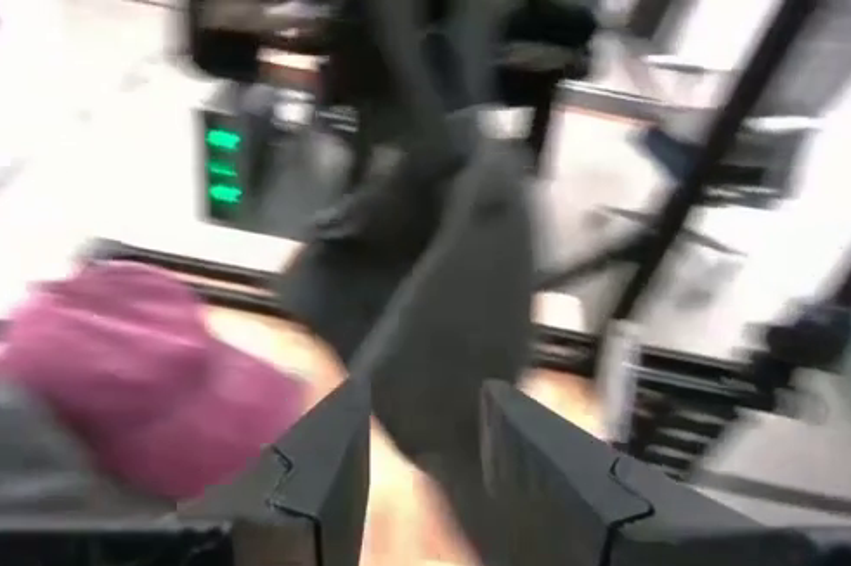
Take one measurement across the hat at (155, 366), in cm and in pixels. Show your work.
Real span ≈ 13.4 cm
Opposite edges: (89, 446), (202, 310)
Apparent span = √((202 - 89)² + (446 - 310)²) = 177 px
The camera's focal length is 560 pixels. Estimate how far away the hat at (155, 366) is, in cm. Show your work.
Depth = focal length × real span / apparent span = 560 × 13.4 / 177 = 42.4 cm
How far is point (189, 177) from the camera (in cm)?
263.7
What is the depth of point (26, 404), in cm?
34.3
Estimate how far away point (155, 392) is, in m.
0.386
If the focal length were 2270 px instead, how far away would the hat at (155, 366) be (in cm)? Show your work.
Depth = focal length × real span / apparent span = 2270 × 13.4 / 177 = 171.9 cm
